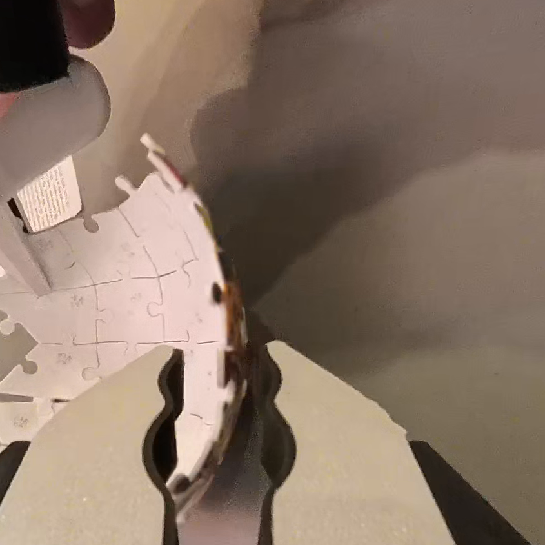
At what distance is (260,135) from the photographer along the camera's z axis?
199 millimetres

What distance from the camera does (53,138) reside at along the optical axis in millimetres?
168

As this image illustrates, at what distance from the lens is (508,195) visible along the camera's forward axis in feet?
0.490

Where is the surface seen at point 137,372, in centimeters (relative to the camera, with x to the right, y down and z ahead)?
(-3.0, 2.2, 10.8)

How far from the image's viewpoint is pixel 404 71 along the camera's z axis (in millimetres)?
175

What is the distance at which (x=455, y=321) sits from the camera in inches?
5.77

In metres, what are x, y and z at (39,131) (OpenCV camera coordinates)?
(-0.072, -0.040, 0.165)

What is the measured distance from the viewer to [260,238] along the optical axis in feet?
0.616

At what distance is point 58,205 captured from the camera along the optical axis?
255 mm

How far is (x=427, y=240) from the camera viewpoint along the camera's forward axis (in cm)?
15.7

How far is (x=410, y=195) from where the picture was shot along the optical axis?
0.163 m
